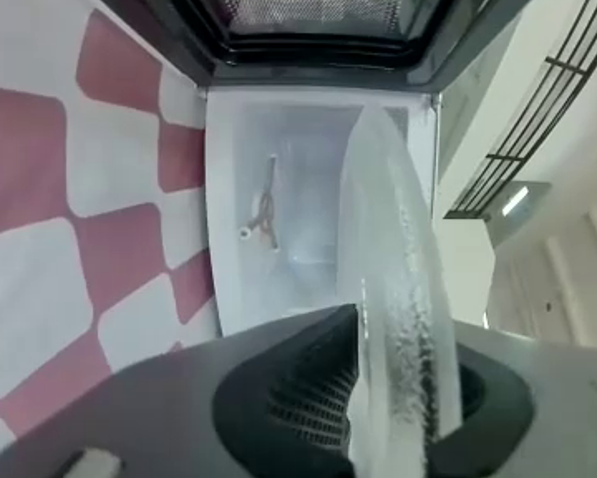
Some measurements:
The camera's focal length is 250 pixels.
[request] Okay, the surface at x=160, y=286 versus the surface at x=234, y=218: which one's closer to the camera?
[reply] The surface at x=160, y=286
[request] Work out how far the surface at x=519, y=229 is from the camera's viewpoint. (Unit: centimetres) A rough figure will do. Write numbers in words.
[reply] Three hundred eighty-two centimetres
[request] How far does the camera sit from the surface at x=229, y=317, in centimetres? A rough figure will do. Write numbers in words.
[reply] Thirty-one centimetres
